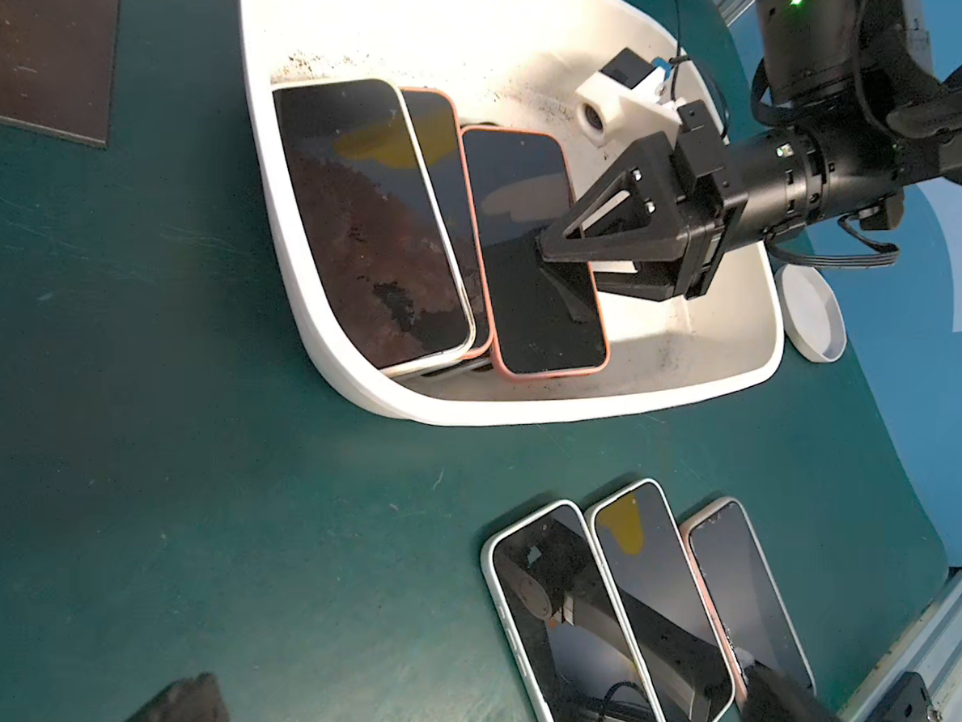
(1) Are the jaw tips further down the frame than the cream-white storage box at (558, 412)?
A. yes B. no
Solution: A
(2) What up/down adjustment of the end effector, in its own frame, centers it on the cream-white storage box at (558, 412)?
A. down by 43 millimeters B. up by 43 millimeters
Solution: A
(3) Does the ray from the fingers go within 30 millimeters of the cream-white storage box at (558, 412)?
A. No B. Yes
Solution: A
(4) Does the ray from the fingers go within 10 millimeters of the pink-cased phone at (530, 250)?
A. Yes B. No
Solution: B
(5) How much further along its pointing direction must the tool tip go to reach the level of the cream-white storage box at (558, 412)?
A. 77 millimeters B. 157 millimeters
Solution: B
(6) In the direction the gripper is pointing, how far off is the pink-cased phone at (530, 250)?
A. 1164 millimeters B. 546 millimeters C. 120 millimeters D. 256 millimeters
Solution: D
